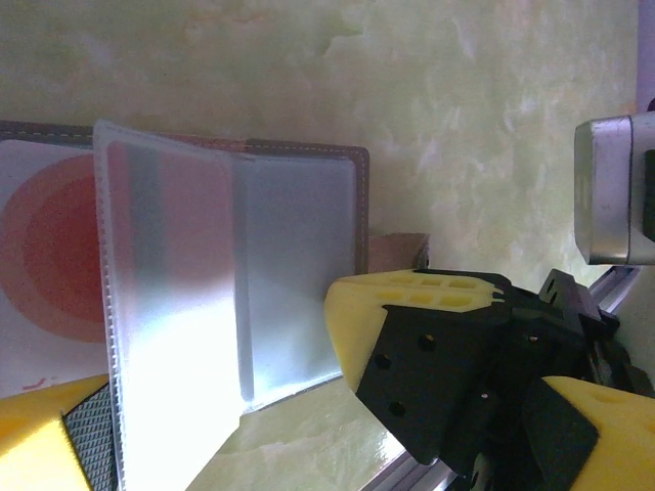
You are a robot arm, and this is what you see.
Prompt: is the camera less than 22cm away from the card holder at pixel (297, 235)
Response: Yes

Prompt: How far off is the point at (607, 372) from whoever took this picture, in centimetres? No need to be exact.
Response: 11cm

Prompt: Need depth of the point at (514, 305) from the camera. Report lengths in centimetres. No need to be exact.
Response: 13cm

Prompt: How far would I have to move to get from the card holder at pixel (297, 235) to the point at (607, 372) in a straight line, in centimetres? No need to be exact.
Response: 11cm

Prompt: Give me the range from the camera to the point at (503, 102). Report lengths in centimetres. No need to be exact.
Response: 26cm

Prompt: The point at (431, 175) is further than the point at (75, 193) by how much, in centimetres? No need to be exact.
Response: 11cm

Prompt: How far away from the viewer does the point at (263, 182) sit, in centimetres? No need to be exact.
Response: 14cm

